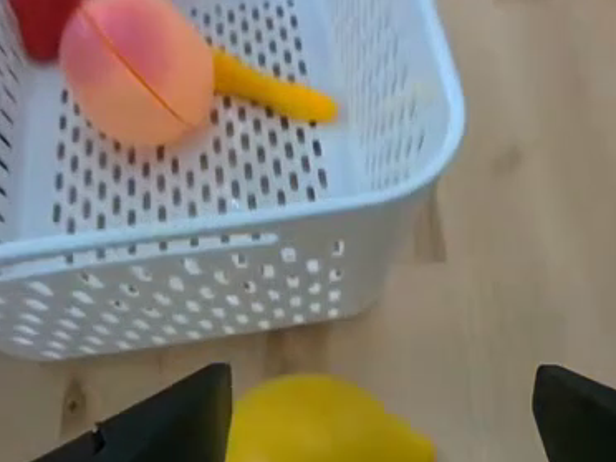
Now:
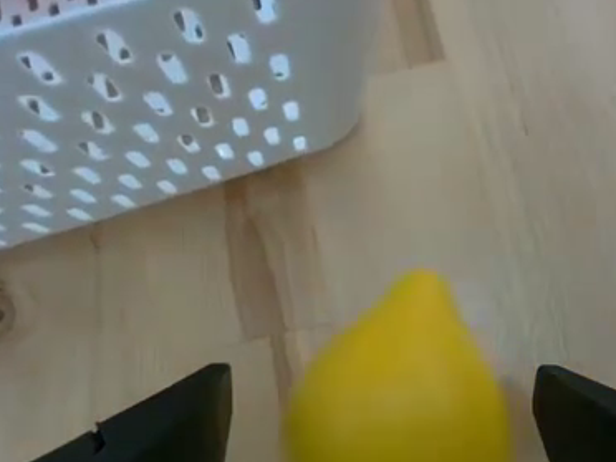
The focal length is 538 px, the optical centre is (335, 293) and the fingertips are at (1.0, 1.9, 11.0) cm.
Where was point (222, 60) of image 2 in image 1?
[300, 269]
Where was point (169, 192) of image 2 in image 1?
[229, 333]
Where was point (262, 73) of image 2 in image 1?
[323, 276]
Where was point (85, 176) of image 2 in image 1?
[178, 319]
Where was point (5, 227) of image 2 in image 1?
[103, 343]
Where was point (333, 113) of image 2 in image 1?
[360, 295]
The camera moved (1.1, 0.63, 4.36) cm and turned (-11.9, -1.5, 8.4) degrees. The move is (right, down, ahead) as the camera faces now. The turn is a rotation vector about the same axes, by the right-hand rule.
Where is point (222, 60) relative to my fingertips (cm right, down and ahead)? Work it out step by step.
In image 1: (300, 269)
Lens distortion: small
Corrected for the turn = (300, 269) rotated by (11.9, 1.5, -8.4) degrees = (302, 159)
Parallax in y = 159 - 60 = 99 px
Pixels from centre = 159 - 293 = -134 px
Depth = (focal length · move down - pixels from centre · move ahead) / parallax = (538 · 0.63 - (-134) · 4.36) / 99 = (338.94 - (-584.24)) / 99 = 923.18 / 99 = 9.3 cm
Right of the camera = (x - centre x) · depth / focal length = (222 - 335) · 9.3 / 538 = -2.0 cm
Down from the camera = (y - centre y) · depth / focal length = (60 - 293) · 9.3 / 538 = -4.0 cm
From the fingertips = (right, down, depth) - fingertips = (-2.0, -4.0, 9.3) - (1.0, 1.9, 11.0) = (-3.0, -5.9, -1.7) cm
Between the fingers? no
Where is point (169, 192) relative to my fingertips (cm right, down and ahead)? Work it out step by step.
In image 1: (229, 333)
Lens distortion: small
Corrected for the turn = (229, 333) rotated by (11.9, 1.5, -8.4) degrees = (242, 235)
Parallax in x = 242 - 169 = 73 px
Pixels from centre = 242 - 335 = -93 px
Depth = (focal length · move right - pixels from centre · move ahead) / parallax = (538 · 1.1 - (-93) · 4.36) / 73 = (591.8 - (-405.48)) / 73 = 997.28 / 73 = 13.7 cm
Right of the camera = (x - centre x) · depth / focal length = (169 - 335) · 13.7 / 538 = -4.2 cm
Down from the camera = (y - centre y) · depth / focal length = (192 - 293) · 13.7 / 538 = -2.6 cm
From the fingertips = (right, down, depth) - fingertips = (-4.2, -2.6, 13.7) - (1.0, 1.9, 11.0) = (-5.2, -4.5, 2.7) cm
Between the fingers? no
